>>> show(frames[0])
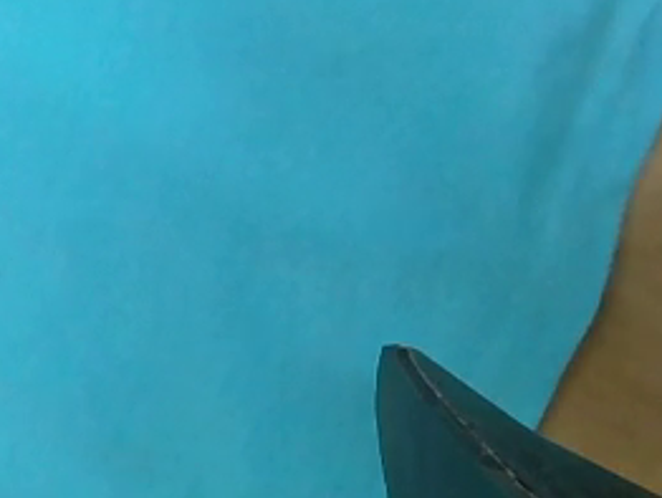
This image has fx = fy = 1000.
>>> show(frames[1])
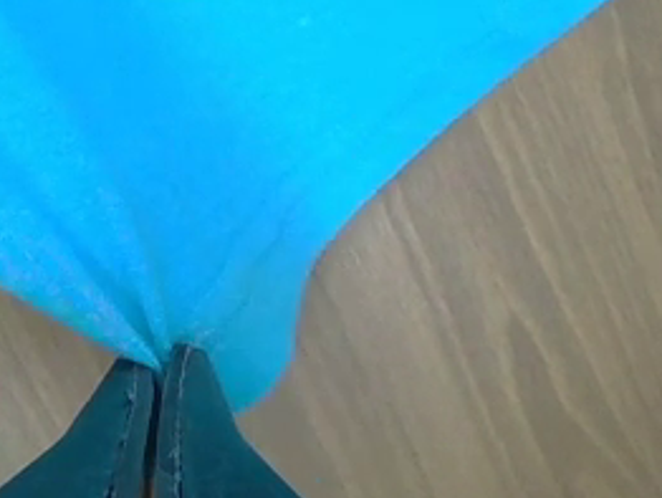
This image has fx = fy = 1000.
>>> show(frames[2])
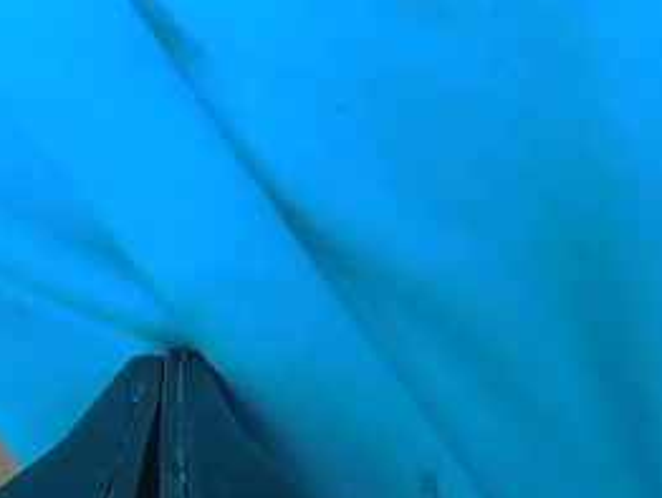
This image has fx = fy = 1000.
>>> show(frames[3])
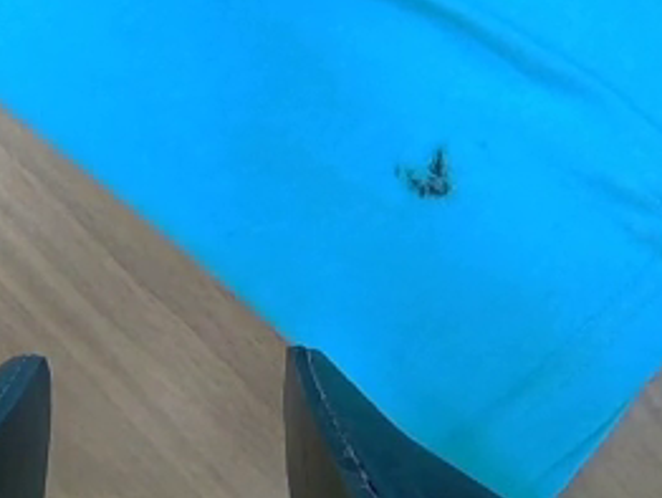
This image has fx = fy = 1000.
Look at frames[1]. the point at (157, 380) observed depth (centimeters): 12.7
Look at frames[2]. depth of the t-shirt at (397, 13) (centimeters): 13.5
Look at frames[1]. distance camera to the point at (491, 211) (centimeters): 25.1
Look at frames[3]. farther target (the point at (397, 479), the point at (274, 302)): point at (274, 302)
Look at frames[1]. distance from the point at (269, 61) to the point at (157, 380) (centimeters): 12.2
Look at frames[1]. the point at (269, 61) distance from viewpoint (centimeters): 23.3
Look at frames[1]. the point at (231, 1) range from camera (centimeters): 22.9
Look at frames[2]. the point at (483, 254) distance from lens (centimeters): 14.3
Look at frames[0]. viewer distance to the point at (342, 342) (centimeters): 25.4
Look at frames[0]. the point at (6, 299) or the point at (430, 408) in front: point at (430, 408)
